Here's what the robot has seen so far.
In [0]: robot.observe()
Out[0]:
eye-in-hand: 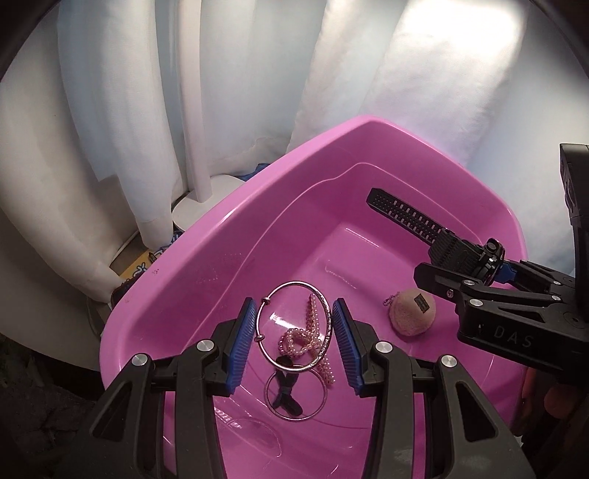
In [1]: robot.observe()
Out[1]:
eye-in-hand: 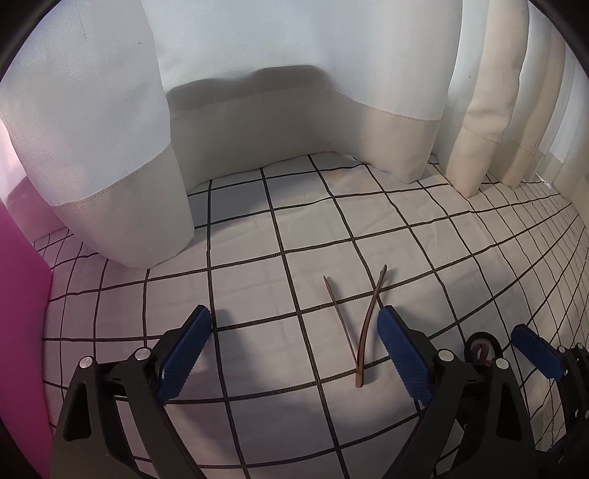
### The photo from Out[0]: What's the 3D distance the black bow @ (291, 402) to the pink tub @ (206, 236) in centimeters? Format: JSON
{"value_cm": 20.6}

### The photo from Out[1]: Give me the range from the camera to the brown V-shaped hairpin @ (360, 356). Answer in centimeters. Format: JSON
{"value_cm": 9.7}

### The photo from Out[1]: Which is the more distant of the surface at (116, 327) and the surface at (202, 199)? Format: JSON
{"value": "surface at (202, 199)"}

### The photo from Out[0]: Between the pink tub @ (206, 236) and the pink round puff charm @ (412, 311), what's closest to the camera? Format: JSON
{"value": "pink tub"}

